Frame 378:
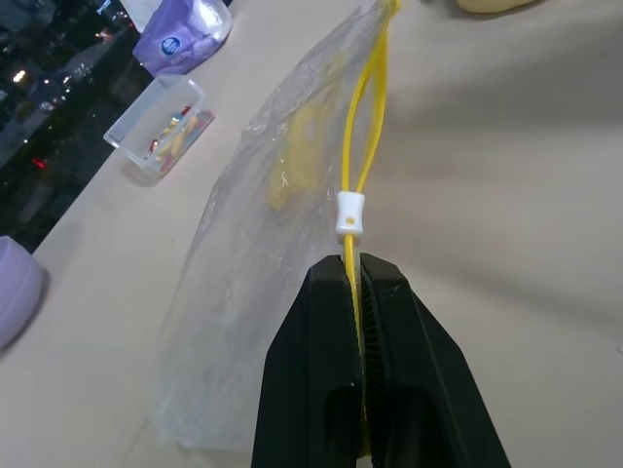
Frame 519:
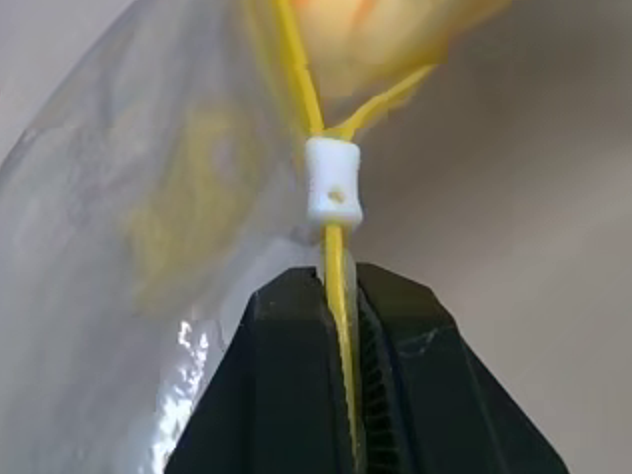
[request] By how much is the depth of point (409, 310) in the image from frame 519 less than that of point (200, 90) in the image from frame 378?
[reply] 31.9 cm
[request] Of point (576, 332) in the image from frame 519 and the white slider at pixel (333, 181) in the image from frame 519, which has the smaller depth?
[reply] the white slider at pixel (333, 181) in the image from frame 519
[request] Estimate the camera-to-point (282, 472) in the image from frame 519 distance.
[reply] 6.3 cm
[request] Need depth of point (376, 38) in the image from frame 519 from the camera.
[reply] 12.3 cm
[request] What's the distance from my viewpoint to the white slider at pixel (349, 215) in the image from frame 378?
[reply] 9.7 cm
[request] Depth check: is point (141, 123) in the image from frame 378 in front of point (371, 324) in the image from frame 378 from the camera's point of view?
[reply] no
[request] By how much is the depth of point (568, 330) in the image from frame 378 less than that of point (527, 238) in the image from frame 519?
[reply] 4.2 cm
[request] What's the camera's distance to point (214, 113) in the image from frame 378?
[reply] 40.7 cm
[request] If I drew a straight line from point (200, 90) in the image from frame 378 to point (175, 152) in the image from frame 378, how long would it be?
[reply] 7.1 cm
